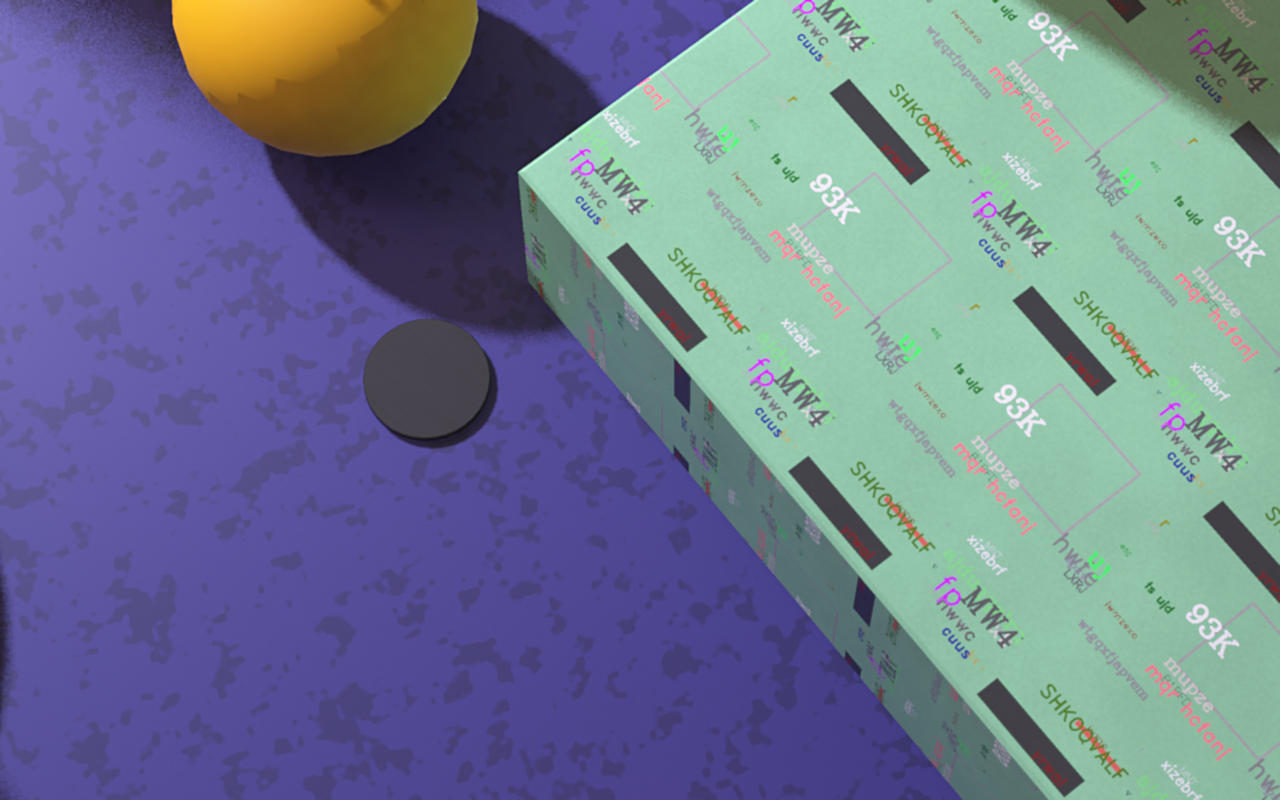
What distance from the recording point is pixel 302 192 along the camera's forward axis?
2.506 ft

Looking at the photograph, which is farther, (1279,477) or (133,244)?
(133,244)

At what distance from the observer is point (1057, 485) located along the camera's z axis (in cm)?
68.2

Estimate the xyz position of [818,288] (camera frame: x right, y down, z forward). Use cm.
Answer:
(3.3, -2.0, 69.4)

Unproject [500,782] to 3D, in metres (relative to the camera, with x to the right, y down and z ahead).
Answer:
(-0.027, 0.073, 0.724)

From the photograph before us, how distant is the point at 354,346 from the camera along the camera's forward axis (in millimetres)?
753

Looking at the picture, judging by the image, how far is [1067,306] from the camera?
2.273ft

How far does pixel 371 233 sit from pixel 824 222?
0.108 metres

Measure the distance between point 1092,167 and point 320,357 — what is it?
0.160 m

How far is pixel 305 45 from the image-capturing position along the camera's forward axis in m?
0.720

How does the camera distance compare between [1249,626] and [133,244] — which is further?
[133,244]

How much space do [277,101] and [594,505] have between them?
0.100m

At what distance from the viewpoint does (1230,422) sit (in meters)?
0.685

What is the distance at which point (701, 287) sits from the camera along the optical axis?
2.279ft

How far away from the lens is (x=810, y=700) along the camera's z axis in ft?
2.390

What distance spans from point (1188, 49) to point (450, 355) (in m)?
0.157
